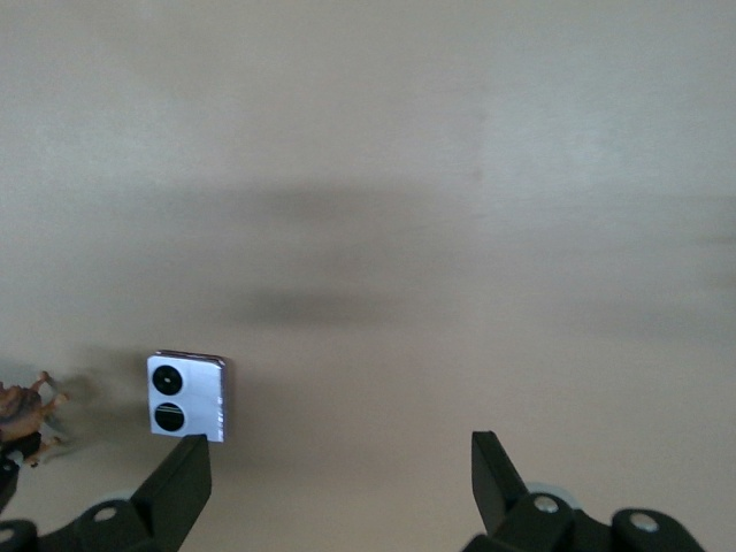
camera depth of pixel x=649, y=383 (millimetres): 387
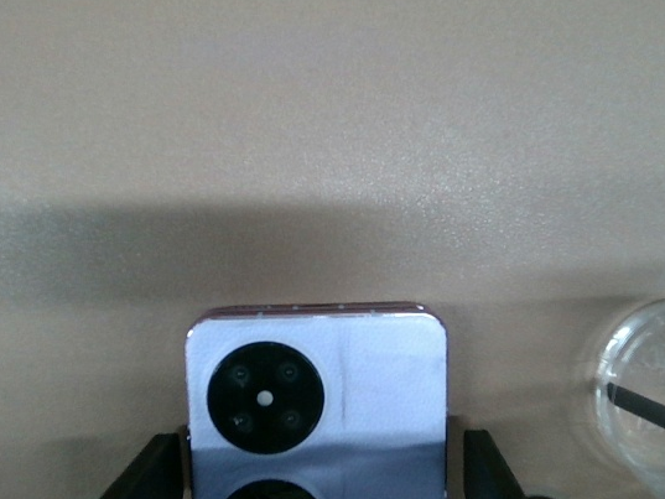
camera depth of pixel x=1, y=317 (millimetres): 144
